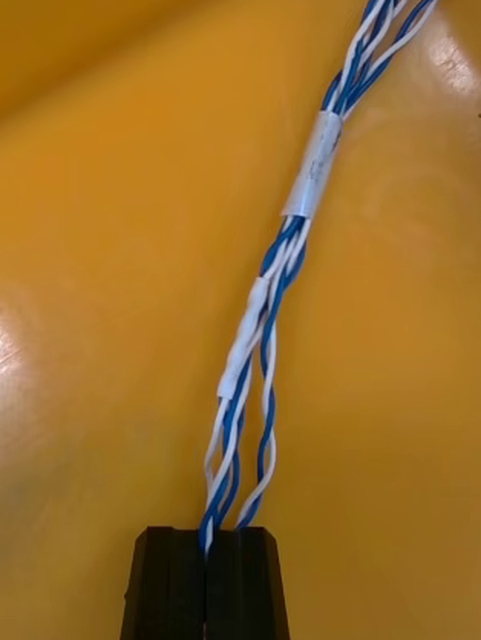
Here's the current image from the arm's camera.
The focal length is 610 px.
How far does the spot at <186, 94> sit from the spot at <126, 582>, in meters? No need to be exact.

Around 0.09 m, point to point.

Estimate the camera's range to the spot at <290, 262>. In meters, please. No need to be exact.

I'd say 0.11 m.

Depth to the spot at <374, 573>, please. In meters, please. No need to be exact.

It's roughly 0.11 m from the lens.

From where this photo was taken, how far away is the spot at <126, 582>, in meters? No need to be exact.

It's 0.11 m away.

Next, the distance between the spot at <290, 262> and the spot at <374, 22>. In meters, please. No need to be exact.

Looks like 0.05 m.

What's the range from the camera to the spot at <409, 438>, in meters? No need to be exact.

Close to 0.11 m.

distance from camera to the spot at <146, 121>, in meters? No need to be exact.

Its depth is about 0.11 m.

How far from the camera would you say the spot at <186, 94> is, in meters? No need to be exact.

Around 0.11 m.

